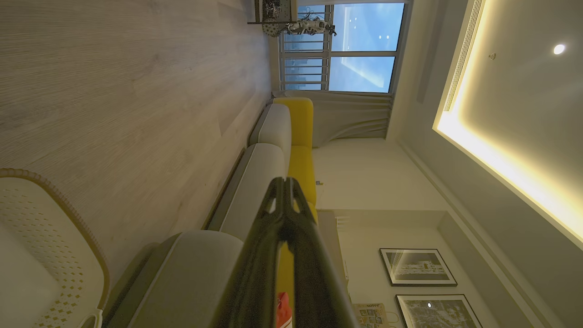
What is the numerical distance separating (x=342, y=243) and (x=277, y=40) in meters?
3.003

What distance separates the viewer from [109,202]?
580 millimetres

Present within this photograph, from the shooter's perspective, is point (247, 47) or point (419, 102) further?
point (419, 102)

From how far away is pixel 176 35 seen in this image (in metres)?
0.893

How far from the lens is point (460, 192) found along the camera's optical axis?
8.772 ft

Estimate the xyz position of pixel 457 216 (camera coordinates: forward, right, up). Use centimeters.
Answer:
(244.7, 189.6, -67.2)

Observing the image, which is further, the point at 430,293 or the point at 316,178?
the point at 316,178

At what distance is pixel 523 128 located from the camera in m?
2.077

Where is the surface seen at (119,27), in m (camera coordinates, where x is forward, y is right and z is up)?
(0.600, -0.474, 0.362)

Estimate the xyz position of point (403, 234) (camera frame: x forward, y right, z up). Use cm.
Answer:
(255.7, 132.0, -90.4)

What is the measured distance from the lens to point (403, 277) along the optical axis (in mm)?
2110

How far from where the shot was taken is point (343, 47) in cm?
361.3

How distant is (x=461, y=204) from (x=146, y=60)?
3.243 m

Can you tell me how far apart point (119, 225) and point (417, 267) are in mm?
2547

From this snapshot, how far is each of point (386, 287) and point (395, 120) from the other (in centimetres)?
280.5

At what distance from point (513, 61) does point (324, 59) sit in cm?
240.5

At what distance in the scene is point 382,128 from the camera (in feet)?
13.127

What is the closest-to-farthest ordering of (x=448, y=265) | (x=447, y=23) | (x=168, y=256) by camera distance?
1. (x=168, y=256)
2. (x=448, y=265)
3. (x=447, y=23)

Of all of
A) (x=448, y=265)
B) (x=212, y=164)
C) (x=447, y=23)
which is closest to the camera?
(x=212, y=164)

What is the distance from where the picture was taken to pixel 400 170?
322.6 centimetres

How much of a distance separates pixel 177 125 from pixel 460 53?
3346 millimetres

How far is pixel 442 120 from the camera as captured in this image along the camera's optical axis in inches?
121.07

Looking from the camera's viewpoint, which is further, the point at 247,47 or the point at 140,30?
the point at 247,47
